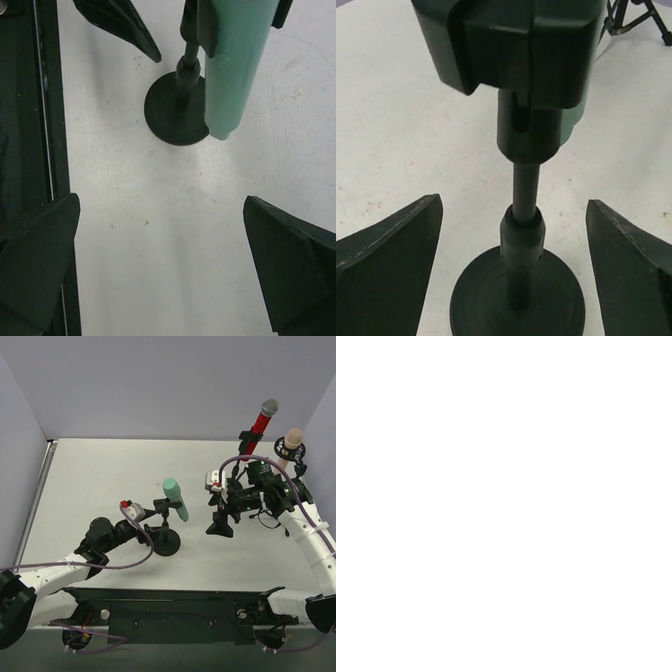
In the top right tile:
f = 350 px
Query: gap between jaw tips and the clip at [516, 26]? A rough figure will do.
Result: 4 in from the fingertips.
